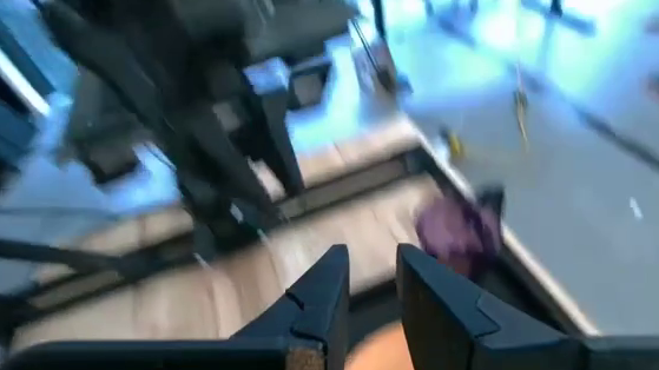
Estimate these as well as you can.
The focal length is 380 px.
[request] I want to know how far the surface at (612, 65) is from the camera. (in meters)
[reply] 2.29 m.
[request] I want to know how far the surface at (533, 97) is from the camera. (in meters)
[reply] 2.22 m.
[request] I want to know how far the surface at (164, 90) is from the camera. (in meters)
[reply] 0.24 m.
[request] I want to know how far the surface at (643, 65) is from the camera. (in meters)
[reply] 2.23 m.
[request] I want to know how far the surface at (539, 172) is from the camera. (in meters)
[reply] 1.80 m.
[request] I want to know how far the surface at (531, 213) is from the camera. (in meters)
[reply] 1.64 m.
